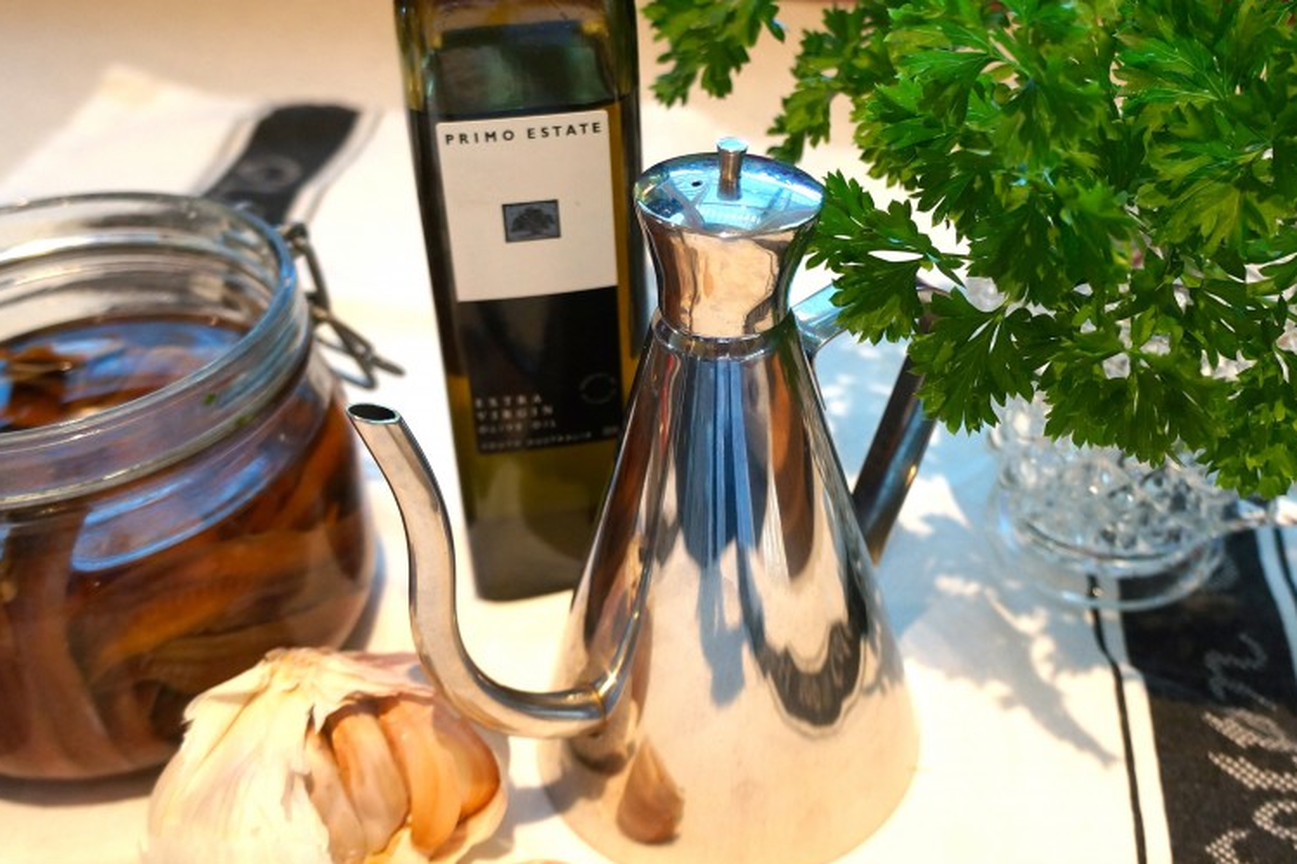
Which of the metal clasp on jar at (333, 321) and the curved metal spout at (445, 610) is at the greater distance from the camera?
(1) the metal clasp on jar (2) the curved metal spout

1

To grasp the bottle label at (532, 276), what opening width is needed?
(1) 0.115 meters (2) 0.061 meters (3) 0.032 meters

3

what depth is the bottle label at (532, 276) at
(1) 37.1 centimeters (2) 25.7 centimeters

1

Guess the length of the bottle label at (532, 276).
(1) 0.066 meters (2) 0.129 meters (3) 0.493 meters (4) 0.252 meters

1

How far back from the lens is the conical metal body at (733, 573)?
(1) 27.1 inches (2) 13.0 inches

2

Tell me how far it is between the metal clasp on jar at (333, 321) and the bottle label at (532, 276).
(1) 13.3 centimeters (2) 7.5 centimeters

2

